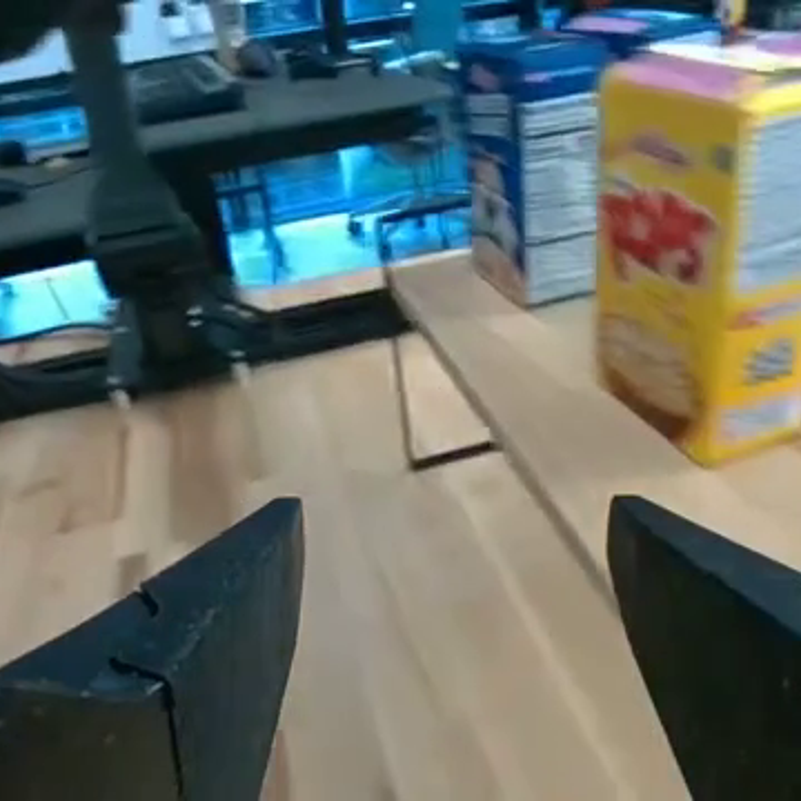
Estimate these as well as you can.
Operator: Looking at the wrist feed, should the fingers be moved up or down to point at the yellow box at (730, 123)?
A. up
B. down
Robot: A. up
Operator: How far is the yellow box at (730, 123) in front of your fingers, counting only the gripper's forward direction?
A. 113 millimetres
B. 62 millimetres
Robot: A. 113 millimetres
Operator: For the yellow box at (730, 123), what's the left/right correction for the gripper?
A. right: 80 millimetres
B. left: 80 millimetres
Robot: A. right: 80 millimetres
